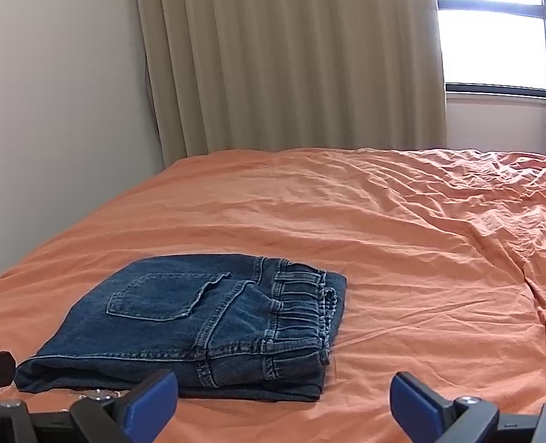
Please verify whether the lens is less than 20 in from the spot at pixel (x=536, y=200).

No

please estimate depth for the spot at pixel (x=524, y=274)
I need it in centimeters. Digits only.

44.9

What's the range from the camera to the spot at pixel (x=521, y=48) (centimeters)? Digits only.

163.8

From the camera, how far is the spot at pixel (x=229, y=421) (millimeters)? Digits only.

277

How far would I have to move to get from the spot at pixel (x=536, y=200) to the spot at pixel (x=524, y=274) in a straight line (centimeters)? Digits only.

39.6

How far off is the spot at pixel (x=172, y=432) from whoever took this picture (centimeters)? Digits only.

26.9

